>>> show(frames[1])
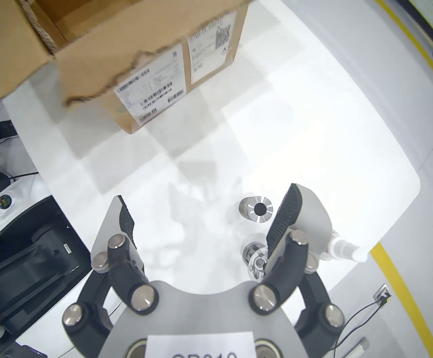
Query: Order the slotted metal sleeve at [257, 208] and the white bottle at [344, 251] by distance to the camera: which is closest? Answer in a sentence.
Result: Depth-wise, of the slotted metal sleeve at [257, 208] and the white bottle at [344, 251], the nearer is the white bottle.
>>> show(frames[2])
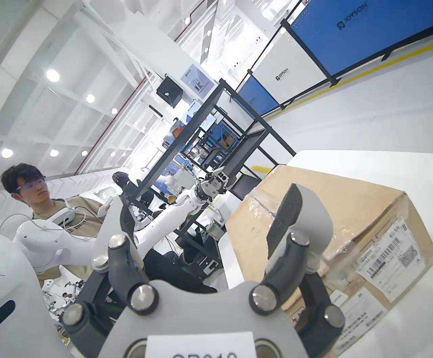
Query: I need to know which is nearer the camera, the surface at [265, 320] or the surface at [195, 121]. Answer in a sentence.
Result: Of the surface at [265, 320] and the surface at [195, 121], the one in front from the camera's view is the surface at [265, 320].
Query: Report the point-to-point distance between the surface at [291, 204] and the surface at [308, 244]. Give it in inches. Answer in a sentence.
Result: The direct distance between the surface at [291, 204] and the surface at [308, 244] works out to 0.9 in.
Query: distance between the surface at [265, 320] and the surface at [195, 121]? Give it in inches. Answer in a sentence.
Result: A straight line from the surface at [265, 320] to the surface at [195, 121] would be 34.6 in long.
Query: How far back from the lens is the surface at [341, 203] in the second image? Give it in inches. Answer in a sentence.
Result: The depth at the surface at [341, 203] in the second image is 8.9 in.
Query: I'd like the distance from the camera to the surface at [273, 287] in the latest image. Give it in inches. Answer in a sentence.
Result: The distance from the camera to the surface at [273, 287] in the latest image is 2.4 in.
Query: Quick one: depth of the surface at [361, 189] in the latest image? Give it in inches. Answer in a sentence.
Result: In camera coordinates, the surface at [361, 189] in the latest image has a depth of 8.4 in.
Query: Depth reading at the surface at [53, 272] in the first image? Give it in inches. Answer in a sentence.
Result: The distance between the lens and the surface at [53, 272] in the first image is 21.0 in.
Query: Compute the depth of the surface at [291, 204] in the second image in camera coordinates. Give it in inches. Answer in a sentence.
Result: Seen from the camera, the surface at [291, 204] in the second image lies at a depth of 3.4 in.
